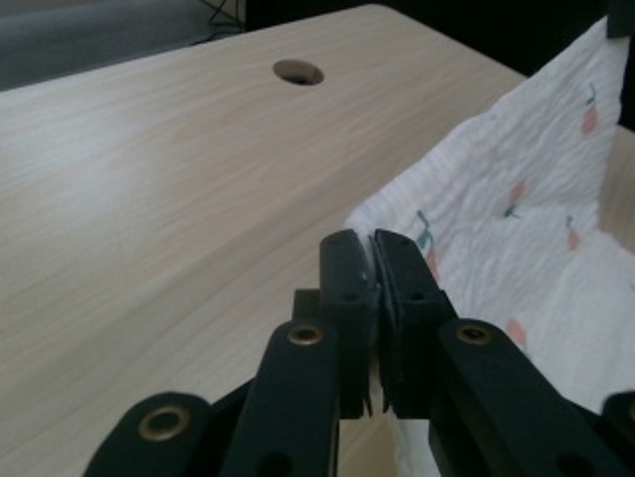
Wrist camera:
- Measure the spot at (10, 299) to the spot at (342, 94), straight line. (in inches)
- 11.9 in
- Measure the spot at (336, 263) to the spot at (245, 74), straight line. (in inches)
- 13.4 in
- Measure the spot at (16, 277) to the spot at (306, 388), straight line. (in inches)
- 8.5 in
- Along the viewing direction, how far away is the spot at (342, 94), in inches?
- 15.7 in
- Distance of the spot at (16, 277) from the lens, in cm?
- 21.7 cm
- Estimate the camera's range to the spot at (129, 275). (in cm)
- 22.9 cm
